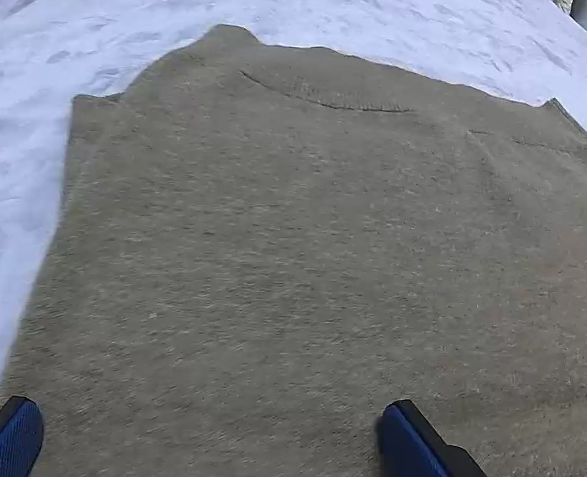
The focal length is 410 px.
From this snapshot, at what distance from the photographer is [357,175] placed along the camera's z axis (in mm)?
186

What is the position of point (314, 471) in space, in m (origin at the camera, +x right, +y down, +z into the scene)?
(0.009, 0.066, 0.103)

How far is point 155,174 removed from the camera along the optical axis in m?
0.16

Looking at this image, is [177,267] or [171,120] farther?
[171,120]

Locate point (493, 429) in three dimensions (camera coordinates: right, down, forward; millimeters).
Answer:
(74, 63, 120)

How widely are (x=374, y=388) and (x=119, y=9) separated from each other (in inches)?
15.20

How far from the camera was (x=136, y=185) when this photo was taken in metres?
0.16

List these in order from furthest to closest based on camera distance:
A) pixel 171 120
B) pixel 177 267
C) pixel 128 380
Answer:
1. pixel 171 120
2. pixel 177 267
3. pixel 128 380

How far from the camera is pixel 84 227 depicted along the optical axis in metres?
0.14

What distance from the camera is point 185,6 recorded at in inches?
13.03

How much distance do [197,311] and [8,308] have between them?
0.08 m

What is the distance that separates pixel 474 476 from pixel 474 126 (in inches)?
9.42

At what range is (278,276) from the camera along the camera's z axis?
0.468 feet

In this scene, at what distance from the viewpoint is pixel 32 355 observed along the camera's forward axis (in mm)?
105

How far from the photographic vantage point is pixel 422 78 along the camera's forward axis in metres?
0.29

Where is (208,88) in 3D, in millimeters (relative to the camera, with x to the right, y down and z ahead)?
(-43, -83, 208)

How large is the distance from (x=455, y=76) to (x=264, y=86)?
0.20 meters

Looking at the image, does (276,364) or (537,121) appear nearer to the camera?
(276,364)

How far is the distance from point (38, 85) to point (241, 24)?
0.17 meters

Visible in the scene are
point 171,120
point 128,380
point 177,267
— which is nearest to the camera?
point 128,380

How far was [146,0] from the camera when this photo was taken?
340mm

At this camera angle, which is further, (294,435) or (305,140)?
(305,140)

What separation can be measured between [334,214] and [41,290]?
11.7 centimetres
